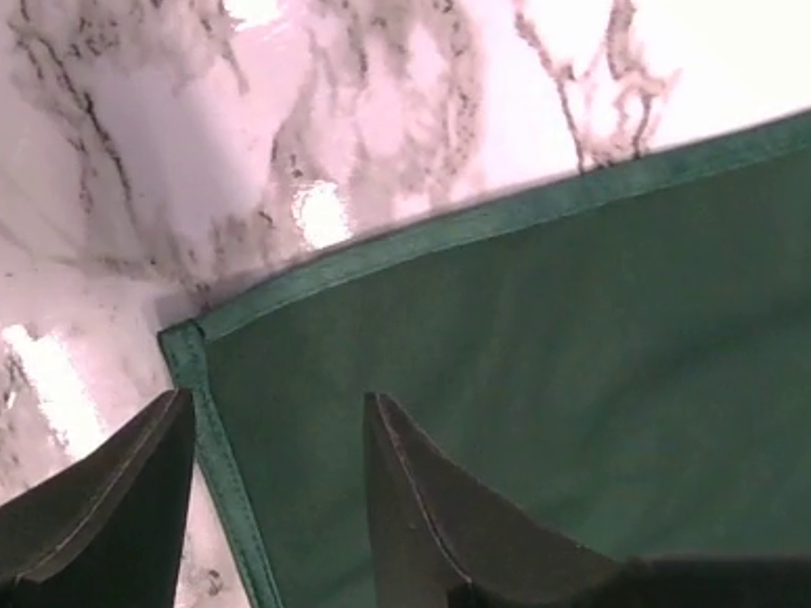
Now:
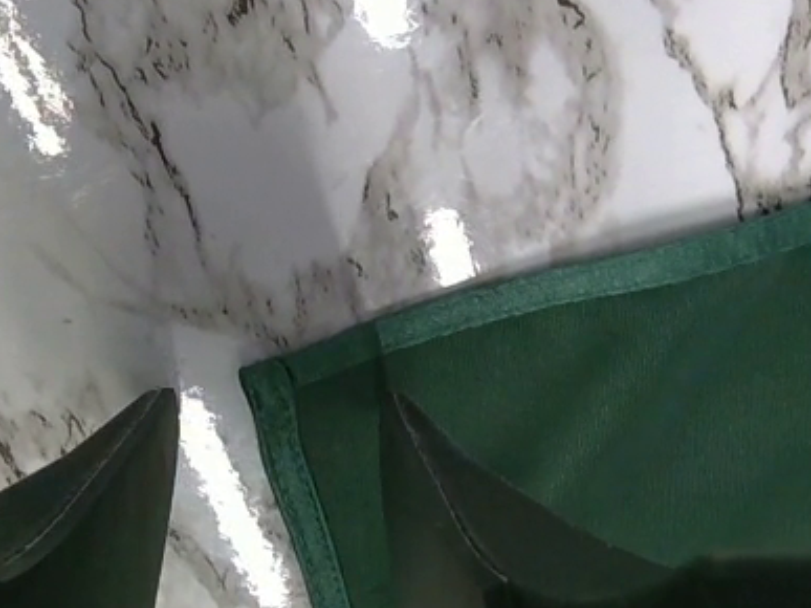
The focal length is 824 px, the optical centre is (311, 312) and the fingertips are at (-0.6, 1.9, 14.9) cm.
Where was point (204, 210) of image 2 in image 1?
[133, 171]
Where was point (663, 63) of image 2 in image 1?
[515, 43]
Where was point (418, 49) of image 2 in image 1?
[315, 29]
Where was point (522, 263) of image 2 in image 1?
[407, 211]
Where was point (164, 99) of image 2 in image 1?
[96, 72]
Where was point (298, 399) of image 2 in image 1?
[210, 353]
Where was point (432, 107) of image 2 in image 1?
[329, 80]
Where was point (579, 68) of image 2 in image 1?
[448, 46]
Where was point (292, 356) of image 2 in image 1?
[208, 311]
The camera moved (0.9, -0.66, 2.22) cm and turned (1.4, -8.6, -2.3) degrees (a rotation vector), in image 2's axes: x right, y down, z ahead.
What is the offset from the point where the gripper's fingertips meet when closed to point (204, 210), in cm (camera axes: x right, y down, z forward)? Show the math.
In image 1: (133, 171)
Lens distortion: small
With the camera's turn undone = (133, 171) rotated by (-1.4, 8.6, 2.3) degrees = (265, 190)
Disparity in x = 265 − 204 = 61 px
Pixels from centre = 265 − 311 = -46 px
Depth = (focal length × move right − pixels from centre × move ahead) / disparity = (824 × 0.9 − (-46) × 2.22) / 61 = (741.6 − (-102.12)) / 61 = 843.72 / 61 = 13.8 cm
Right of the camera = (x − centre x) × depth / focal length = (204 − 311) × 13.8 / 824 = -1.8 cm
Down from the camera = (y − centre y) × depth / focal length = (210 − 312) × 13.8 / 824 = -1.7 cm
Offset = (right, down, depth) − fingertips = (-1.8, -1.7, 13.8) − (-0.6, 1.9, 14.9) = (-1.2, -3.6, -1.1) cm
Between the fingers? no
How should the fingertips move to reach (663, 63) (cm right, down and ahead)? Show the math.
In image 1: (515, 43)
Lens distortion: small
With the camera's turn undone = (515, 43) rotated by (-1.4, 8.6, 2.3) degrees = (661, 63)
Disparity in x = 661 − 663 = -2 px, too small to triangulate
Depth ≈ 13.7 cm
Right of the camera = (x − centre x) × depth / focal length = (663 − 311) × 13.7 / 824 = 5.9 cm
Down from the camera = (y − centre y) × depth / focal length = (63 − 312) × 13.7 / 824 = -4.1 cm
Offset = (right, down, depth) − fingertips = (5.9, -4.1, 13.7) − (-0.6, 1.9, 14.9) = (6.5, -6.0, -1.2) cm
Between the fingers? no
